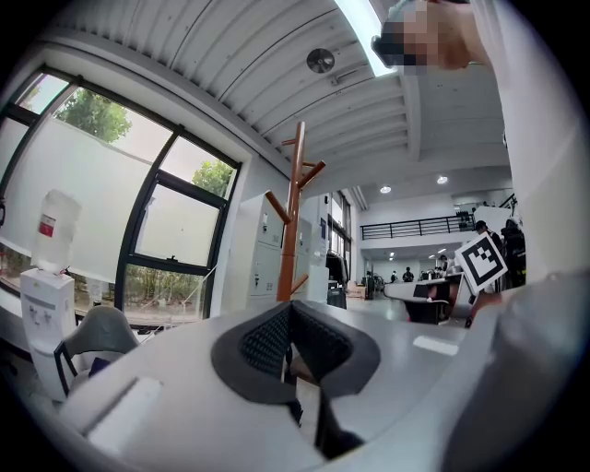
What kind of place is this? It is a large, bright indoor workspace with big windows.
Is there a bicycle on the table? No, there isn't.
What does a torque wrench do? It tightens a bolt or nut to a chosen torque.
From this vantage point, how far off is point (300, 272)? The camera sees point (300, 272) at a depth of 1.60 metres.
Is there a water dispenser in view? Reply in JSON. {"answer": "yes"}
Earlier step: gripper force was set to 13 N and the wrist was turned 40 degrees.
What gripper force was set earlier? 13 N
